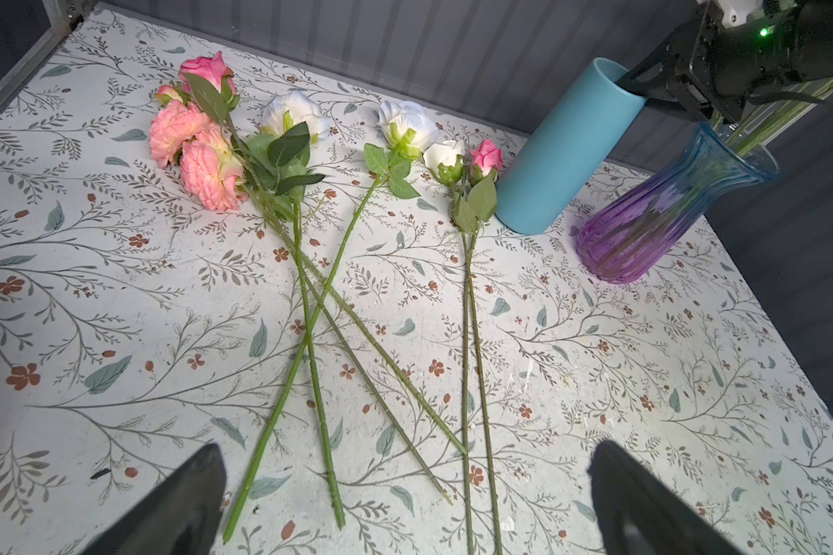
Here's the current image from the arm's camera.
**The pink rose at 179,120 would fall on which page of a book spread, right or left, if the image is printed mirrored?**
right

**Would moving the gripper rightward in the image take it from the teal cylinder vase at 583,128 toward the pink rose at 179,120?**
no

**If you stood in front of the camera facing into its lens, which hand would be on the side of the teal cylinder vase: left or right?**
left

